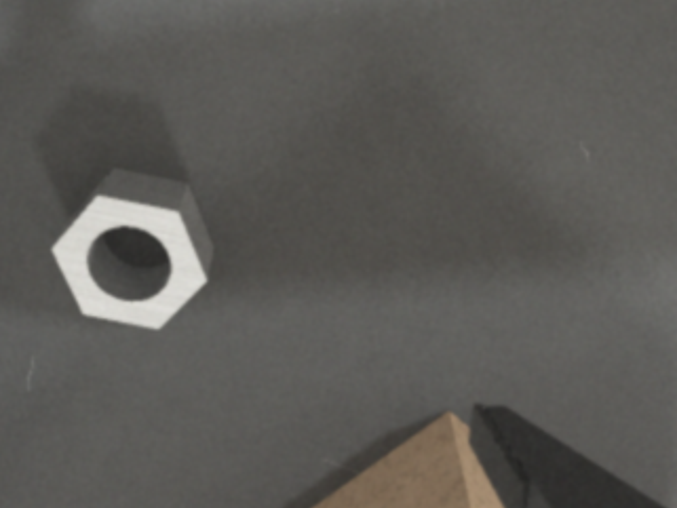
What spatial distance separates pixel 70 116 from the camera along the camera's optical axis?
0.198 meters

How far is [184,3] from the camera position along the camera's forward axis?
0.615 feet

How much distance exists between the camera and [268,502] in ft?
0.834

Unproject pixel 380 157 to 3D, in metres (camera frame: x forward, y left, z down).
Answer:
(0.206, -0.009, -0.023)

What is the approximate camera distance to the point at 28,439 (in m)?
0.243

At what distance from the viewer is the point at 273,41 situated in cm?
19.2

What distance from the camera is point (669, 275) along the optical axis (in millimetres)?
222

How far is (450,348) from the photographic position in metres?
0.231

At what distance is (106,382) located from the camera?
0.767 ft

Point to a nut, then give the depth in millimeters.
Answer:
[119, 279], 209 millimeters
